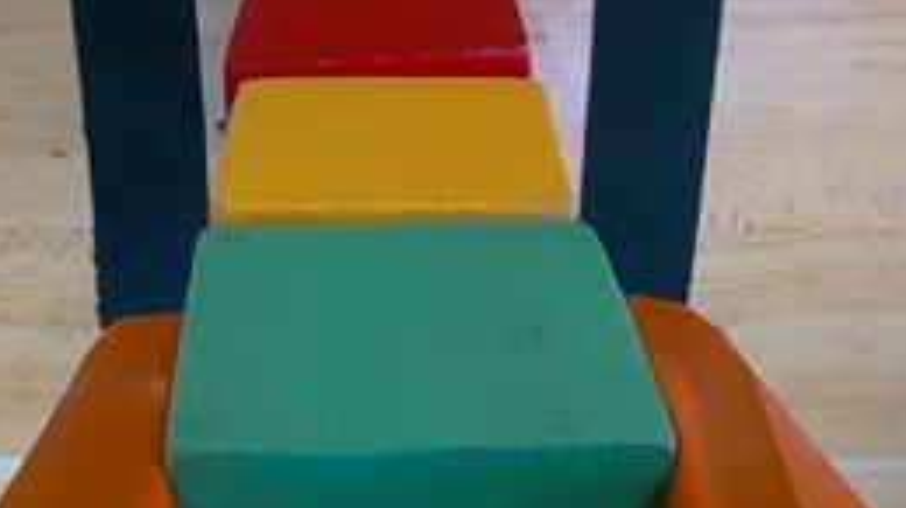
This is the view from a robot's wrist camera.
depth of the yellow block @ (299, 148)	0.155 m
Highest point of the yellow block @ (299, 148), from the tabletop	0.079 m
